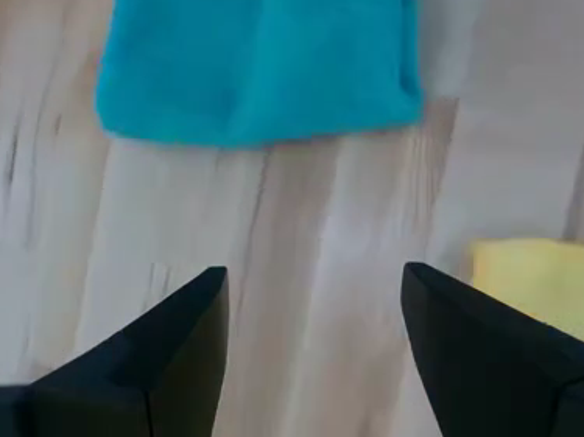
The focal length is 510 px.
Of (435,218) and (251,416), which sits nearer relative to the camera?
(435,218)

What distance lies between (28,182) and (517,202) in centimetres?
26.6

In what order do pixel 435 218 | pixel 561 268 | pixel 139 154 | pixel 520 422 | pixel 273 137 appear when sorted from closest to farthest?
pixel 520 422
pixel 561 268
pixel 435 218
pixel 273 137
pixel 139 154

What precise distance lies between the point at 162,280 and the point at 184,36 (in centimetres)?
11.9

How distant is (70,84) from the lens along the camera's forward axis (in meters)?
0.285

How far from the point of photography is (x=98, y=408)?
0.146 feet

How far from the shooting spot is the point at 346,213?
8.40 inches

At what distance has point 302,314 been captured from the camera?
220 millimetres

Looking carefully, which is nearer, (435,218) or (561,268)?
(561,268)

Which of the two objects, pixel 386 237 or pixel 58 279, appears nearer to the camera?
pixel 386 237

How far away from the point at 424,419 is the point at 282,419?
6.1cm

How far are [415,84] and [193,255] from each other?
128 mm

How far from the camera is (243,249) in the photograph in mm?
233

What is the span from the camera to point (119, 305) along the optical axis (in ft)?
0.865

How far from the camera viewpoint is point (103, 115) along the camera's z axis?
242 mm

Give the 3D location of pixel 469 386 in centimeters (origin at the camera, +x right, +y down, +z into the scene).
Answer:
(2.7, 2.6, 7.9)

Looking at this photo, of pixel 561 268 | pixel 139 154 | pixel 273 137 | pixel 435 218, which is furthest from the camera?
pixel 139 154

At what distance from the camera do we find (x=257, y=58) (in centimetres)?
21.6

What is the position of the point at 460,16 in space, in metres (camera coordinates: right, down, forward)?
(0.065, -0.079, 0.196)

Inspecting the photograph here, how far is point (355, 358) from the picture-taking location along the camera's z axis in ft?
0.689

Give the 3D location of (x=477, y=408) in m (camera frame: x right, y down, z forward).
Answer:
(0.028, 0.028, 0.078)

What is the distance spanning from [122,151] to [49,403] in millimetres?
247
